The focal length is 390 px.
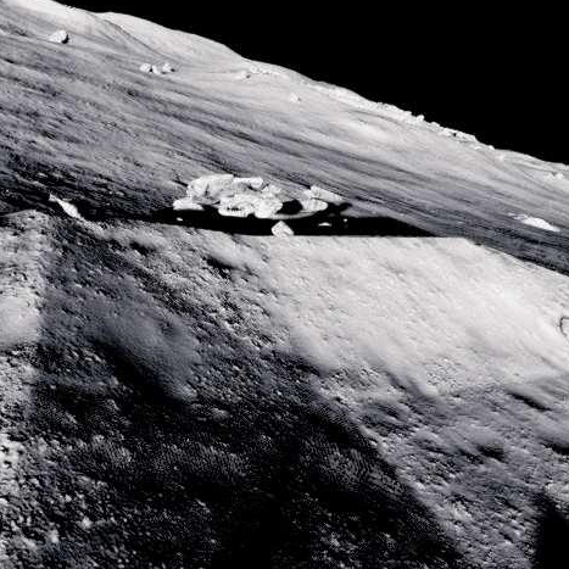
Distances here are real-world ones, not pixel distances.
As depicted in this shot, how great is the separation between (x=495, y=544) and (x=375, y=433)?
1552 millimetres

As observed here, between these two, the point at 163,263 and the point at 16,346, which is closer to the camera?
the point at 16,346

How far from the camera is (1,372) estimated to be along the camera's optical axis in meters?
3.34

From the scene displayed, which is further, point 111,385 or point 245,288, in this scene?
point 245,288

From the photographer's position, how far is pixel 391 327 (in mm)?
7395

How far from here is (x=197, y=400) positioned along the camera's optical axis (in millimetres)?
4221

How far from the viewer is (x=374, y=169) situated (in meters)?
67.5

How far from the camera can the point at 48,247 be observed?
5.07 m

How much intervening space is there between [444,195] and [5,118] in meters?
59.0

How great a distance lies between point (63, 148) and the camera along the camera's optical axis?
2769 cm

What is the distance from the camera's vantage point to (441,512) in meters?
4.46

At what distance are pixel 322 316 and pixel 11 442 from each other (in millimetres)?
4927

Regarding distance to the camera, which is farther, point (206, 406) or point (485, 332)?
point (485, 332)

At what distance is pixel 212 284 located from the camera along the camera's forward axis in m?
6.30

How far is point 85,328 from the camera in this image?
421 cm

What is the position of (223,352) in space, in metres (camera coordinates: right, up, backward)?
(-0.83, -0.90, -5.19)

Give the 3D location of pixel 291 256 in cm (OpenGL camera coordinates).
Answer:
(12, 58, -793)

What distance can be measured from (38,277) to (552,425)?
7.77 meters

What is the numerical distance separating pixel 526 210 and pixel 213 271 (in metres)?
87.3

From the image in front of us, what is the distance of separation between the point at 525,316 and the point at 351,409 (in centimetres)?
596

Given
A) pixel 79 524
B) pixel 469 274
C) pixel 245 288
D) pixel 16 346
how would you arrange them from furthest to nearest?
1. pixel 469 274
2. pixel 245 288
3. pixel 16 346
4. pixel 79 524

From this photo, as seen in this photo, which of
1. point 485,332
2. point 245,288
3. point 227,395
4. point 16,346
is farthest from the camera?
point 485,332

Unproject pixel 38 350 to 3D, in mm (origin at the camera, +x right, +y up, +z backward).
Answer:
(-2403, -638, -3628)
